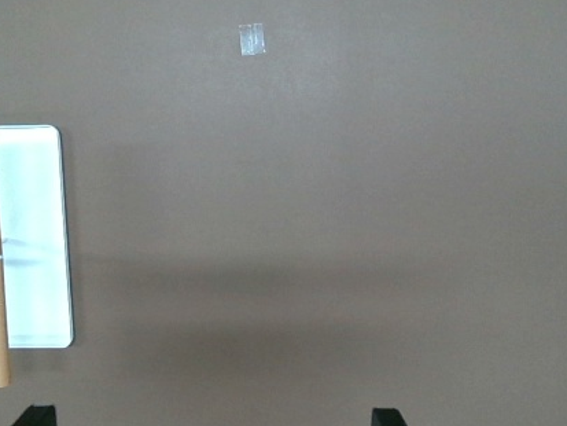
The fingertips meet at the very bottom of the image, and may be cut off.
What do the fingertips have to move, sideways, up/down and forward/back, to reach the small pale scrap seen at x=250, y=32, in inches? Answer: 0.4 to the right / 8.4 up / 15.4 forward
